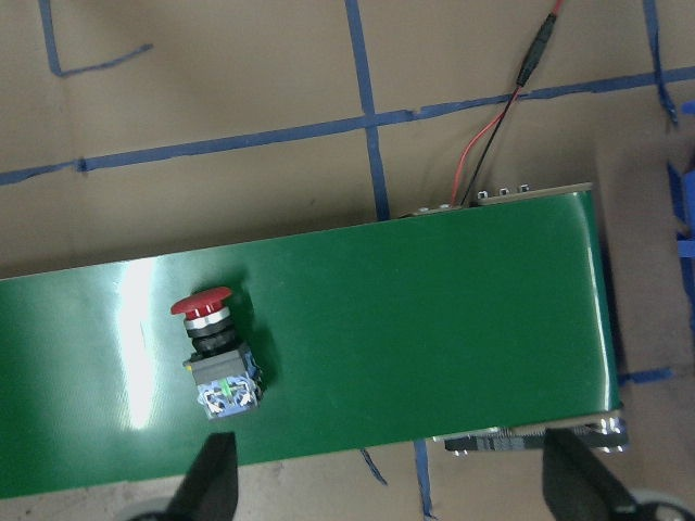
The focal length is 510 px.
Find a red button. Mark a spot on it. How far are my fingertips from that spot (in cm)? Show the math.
Where the fingertips would meet: at (386, 442), depth ≈ 16.0 cm
Red button: at (201, 304), depth ≈ 32.3 cm
Forward = object depth − fingertip depth = 32.3 − 16.0 = 16.3 cm
Right of the fingertips ≈ -10.7 cm
Down from the fingertips ≈ -3.0 cm
Straight-line distance = √(forward² + right² + down²) = √(16.3² + (-10.7)² + (-3.0)²) = 19.7 cm
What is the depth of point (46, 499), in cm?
41.7
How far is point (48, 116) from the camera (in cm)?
40.5
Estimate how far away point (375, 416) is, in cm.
34.5
